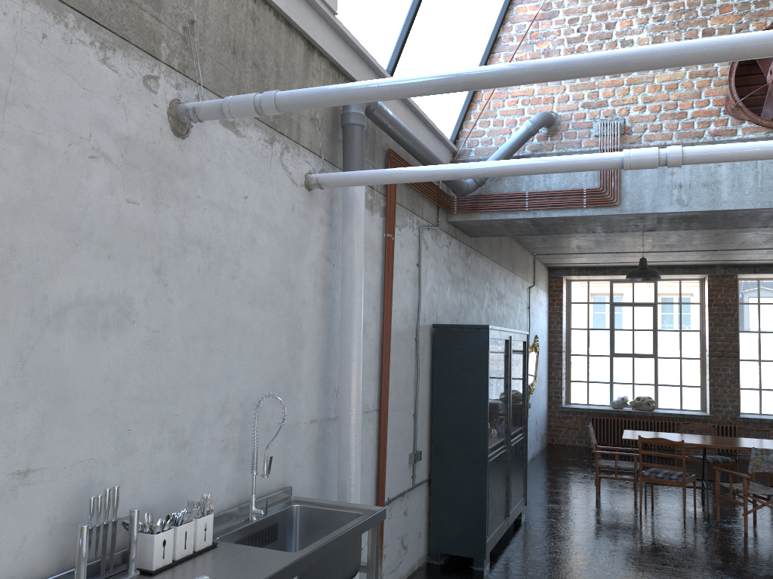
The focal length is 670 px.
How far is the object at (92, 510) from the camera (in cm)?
241.1
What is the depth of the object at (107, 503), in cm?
248.1
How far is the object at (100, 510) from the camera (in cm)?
244.4
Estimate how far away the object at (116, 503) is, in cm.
252.1
